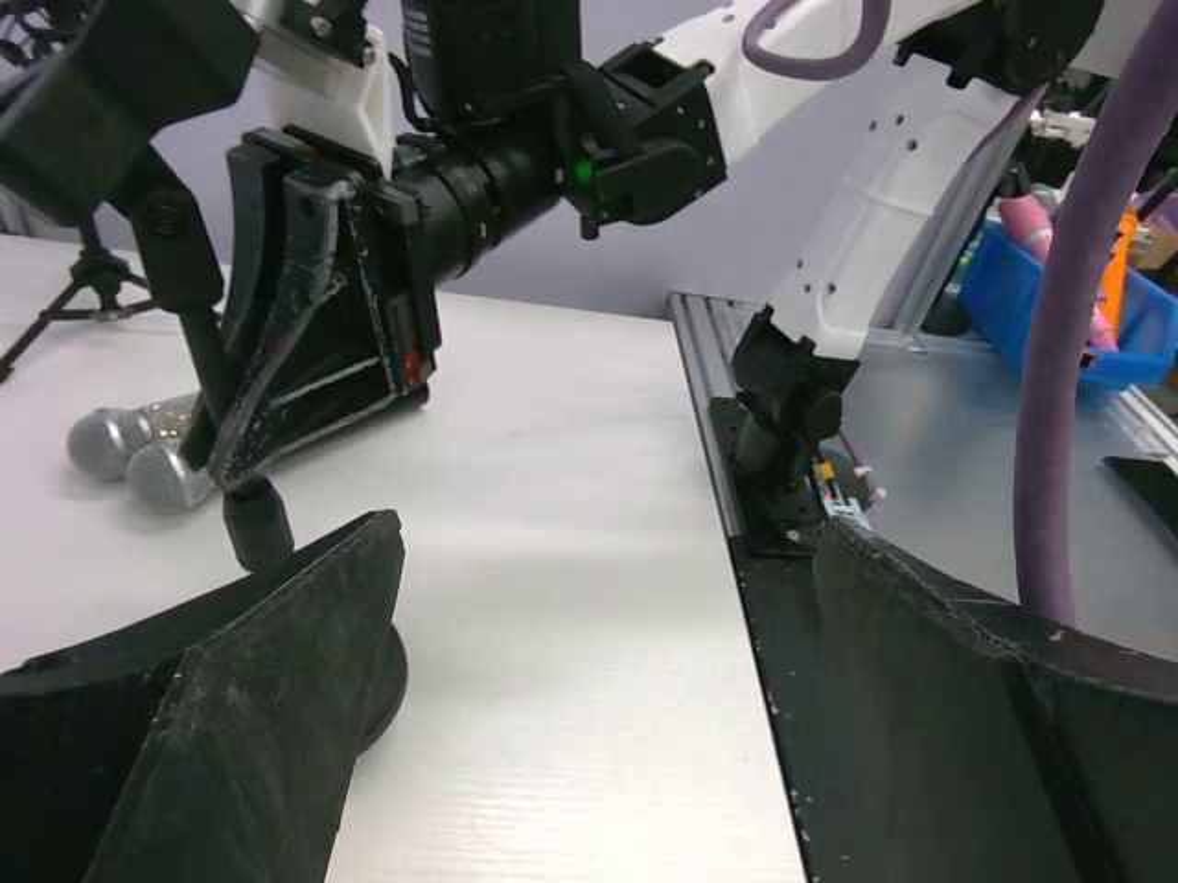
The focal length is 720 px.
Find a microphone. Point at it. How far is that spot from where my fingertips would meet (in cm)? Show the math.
Where the fingertips would meet: at (602, 535), depth ≈ 14.9 cm
Microphone: at (170, 488), depth ≈ 47.3 cm
Forward = object depth - fingertip depth = 47.3 - 14.9 = 32.4 cm
Right of the fingertips ≈ -28.5 cm
Down from the fingertips ≈ 1.1 cm
Total distance = √(forward² + right² + down²) = √(32.4² + (-28.5)² + 1.1²) = 43.2 cm
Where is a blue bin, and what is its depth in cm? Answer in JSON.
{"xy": [1000, 286], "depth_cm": 87.8}
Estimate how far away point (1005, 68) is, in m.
0.401
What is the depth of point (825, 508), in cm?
61.7
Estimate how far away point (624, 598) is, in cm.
51.0
